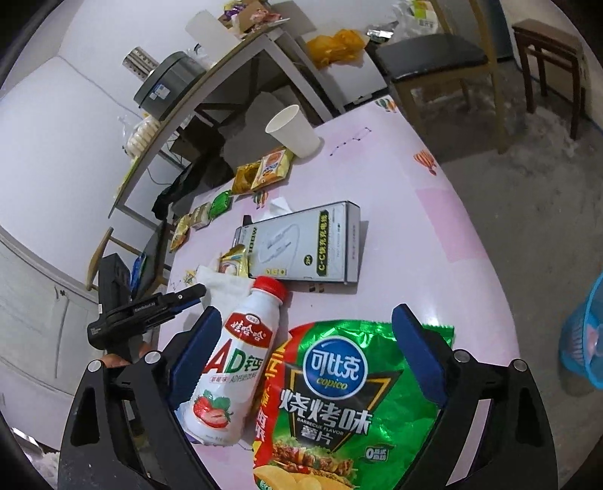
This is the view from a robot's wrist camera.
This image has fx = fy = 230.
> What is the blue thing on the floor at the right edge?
It's a blue plastic basket.
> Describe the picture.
A black gripper reaches over a pale pink table holding snacks, a drink bottle, a box and a paper cup, with chairs and a cluttered desk behind.
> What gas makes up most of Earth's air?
Nitrogen.
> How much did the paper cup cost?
Can't tell from a photo.
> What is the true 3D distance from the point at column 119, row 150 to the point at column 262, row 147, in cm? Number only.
153.1
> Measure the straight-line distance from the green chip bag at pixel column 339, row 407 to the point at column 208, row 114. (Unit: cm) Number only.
214.0
